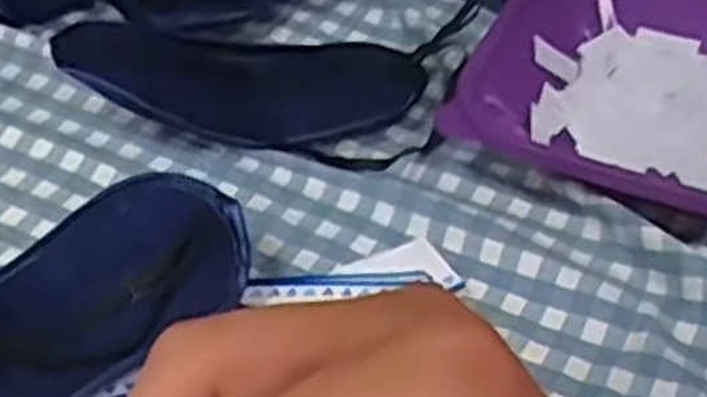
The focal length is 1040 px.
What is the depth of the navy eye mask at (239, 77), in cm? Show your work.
Edge pixels: (51, 53), (426, 84)
Real span ≈ 17.5 cm
Apparent span = √((426 - 51)² + (84 - 53)²) = 376 px
Distance from the camera = focal length × real span / apparent span = 1040 × 17.5 / 376 = 48.4 cm
